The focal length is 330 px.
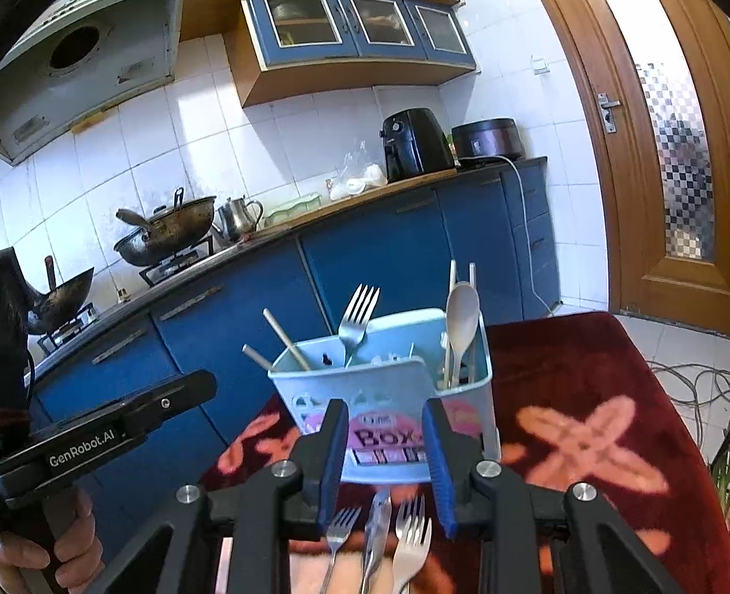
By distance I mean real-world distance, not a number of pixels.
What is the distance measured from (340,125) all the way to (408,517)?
1.43m

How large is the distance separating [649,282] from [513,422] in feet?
4.47

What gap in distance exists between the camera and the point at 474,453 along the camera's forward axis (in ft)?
0.27

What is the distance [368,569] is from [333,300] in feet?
2.17

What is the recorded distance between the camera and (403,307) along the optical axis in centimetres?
93.2

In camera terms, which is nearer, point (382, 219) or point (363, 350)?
point (363, 350)

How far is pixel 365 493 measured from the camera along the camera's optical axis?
0.28 m

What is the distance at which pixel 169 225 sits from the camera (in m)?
0.69

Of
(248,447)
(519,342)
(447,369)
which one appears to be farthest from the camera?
(519,342)

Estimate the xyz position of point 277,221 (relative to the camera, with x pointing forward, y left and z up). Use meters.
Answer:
(1.114, 0.311, 0.274)

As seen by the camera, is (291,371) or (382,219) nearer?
(291,371)

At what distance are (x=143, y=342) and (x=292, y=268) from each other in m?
0.39

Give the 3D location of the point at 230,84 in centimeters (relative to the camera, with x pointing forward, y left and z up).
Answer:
(101.4, 54.3, 85.6)

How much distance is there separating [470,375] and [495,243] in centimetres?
99.7

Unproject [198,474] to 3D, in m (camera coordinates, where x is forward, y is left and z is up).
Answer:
(0.646, 0.428, -0.430)

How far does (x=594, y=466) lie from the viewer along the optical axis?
203 mm

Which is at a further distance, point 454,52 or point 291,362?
point 454,52

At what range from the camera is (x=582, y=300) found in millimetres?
1403

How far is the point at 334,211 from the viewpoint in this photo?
0.75 meters

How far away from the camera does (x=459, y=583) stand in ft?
0.51

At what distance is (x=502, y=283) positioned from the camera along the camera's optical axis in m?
1.19

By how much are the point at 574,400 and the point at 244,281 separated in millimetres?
654

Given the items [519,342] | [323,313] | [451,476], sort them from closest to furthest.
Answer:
[451,476] → [519,342] → [323,313]
